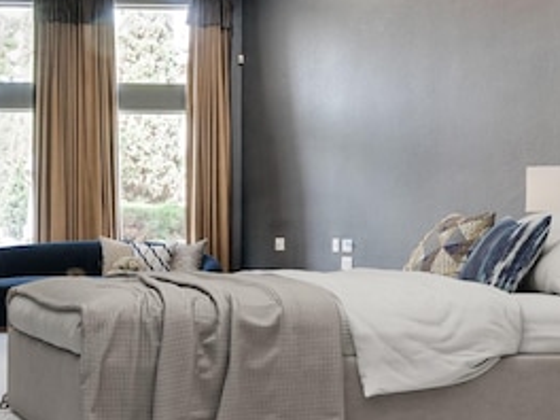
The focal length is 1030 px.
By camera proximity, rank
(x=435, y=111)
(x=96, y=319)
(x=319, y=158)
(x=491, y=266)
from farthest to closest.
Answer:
(x=319, y=158), (x=435, y=111), (x=491, y=266), (x=96, y=319)

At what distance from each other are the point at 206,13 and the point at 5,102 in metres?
1.86

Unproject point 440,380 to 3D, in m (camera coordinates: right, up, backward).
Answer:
(0.53, -0.57, -3.46)

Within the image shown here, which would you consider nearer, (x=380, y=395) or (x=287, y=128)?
(x=380, y=395)

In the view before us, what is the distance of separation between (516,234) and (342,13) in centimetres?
340

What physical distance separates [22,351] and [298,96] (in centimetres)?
406

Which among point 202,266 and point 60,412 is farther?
point 202,266

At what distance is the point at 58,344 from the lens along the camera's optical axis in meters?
3.57

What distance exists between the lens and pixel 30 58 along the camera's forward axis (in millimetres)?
8653

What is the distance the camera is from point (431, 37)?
20.4 feet

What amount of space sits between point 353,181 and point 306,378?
3719 mm

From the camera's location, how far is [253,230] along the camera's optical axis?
8500mm

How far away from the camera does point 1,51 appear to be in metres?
8.62

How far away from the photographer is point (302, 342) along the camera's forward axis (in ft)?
11.2

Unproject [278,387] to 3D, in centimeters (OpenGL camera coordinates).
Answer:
(-1, -58, -338)

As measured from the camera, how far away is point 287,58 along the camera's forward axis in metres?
7.99

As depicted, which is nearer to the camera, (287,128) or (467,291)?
(467,291)

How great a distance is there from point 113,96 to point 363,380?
5628 mm

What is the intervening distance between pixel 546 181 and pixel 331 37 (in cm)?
293

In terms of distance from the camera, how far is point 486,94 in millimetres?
5737

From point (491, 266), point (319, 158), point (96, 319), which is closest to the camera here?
point (96, 319)

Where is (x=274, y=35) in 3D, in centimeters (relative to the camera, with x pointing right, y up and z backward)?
(-5, 138, -818)

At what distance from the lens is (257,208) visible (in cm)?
844
